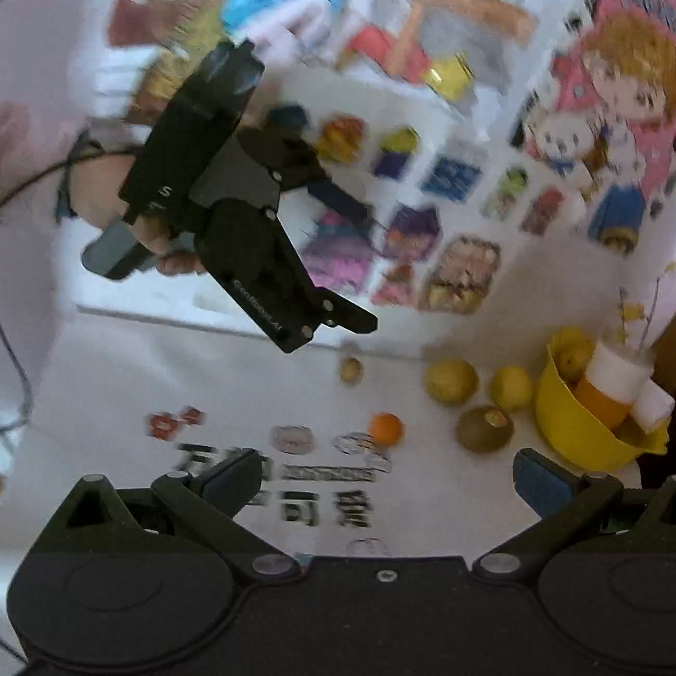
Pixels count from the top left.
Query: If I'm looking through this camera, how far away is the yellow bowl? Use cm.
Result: 41.4
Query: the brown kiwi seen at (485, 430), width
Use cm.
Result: 6.4
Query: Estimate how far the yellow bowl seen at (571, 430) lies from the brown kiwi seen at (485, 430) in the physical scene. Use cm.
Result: 11.3
